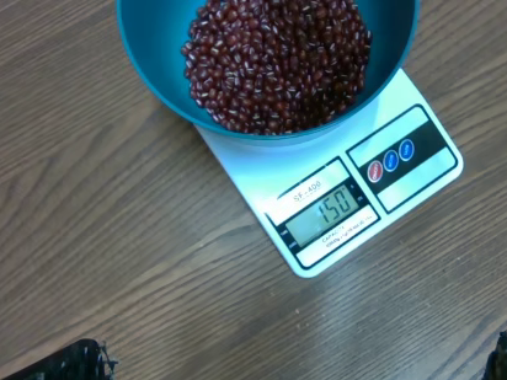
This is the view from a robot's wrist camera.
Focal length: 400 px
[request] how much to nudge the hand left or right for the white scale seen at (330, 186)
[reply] For the white scale seen at (330, 186): 2.2 cm right.
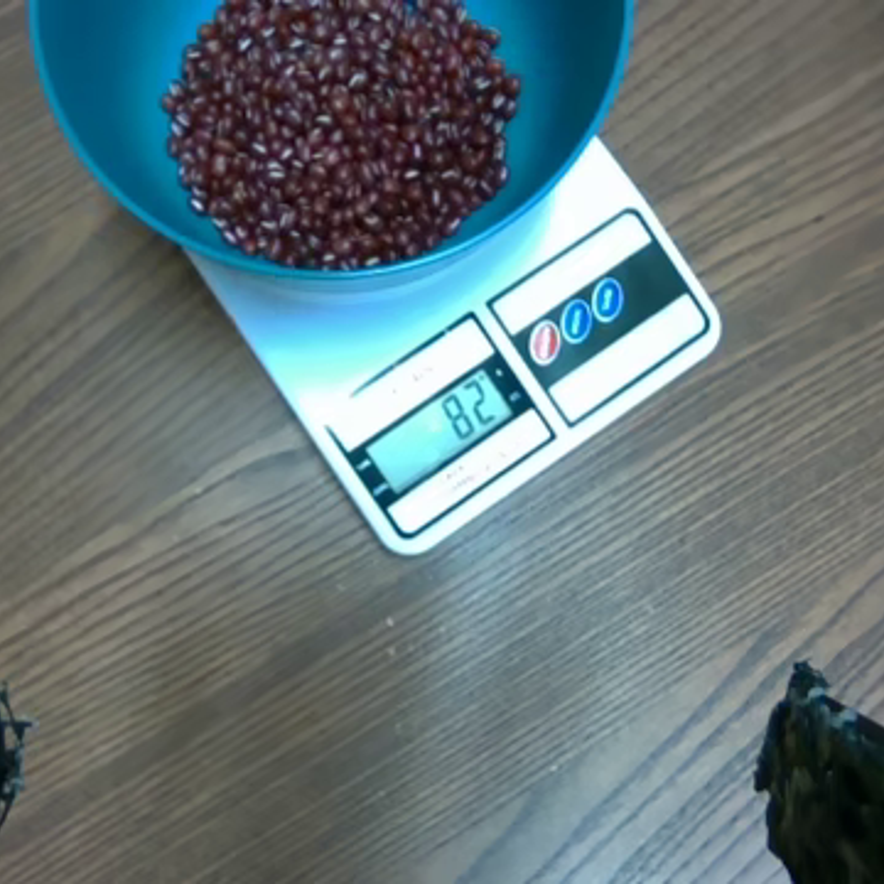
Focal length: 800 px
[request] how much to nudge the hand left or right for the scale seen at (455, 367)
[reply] For the scale seen at (455, 367): 2.2 cm right.
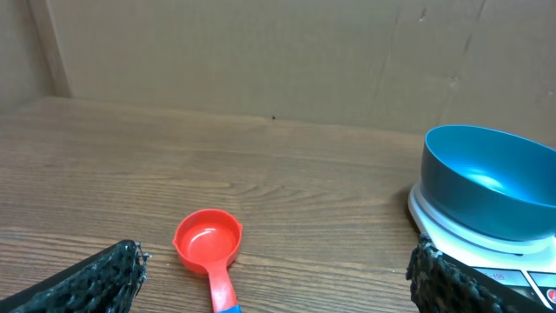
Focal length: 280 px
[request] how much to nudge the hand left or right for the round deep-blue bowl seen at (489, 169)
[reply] For the round deep-blue bowl seen at (489, 169): 28.6 cm right.
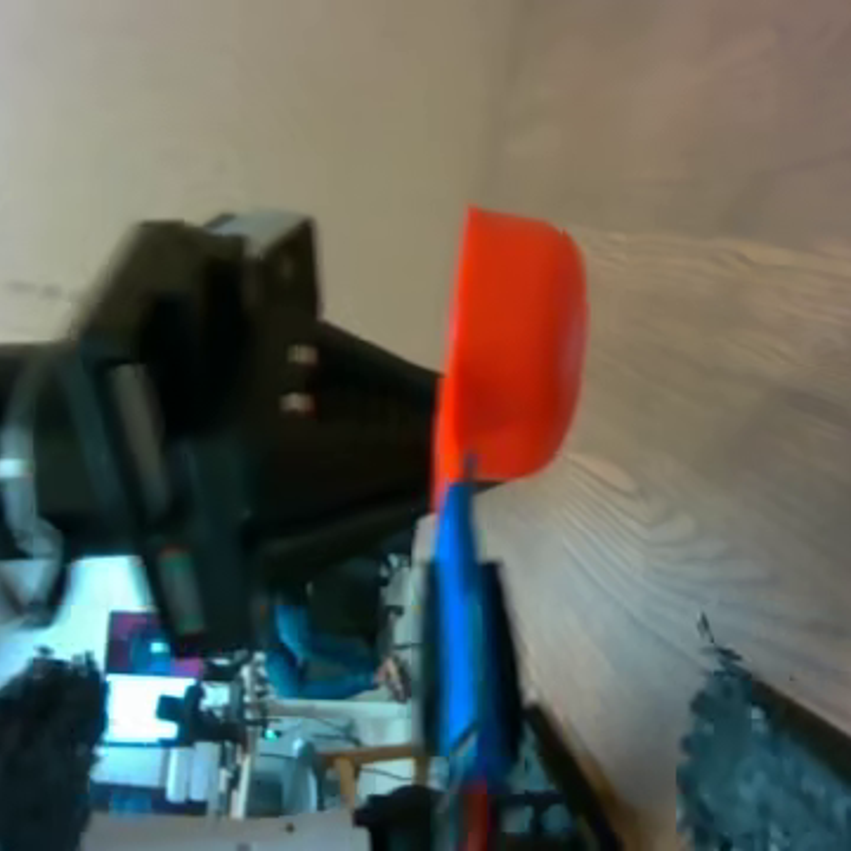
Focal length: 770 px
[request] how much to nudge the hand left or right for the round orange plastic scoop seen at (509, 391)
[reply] For the round orange plastic scoop seen at (509, 391): 2.0 cm right.
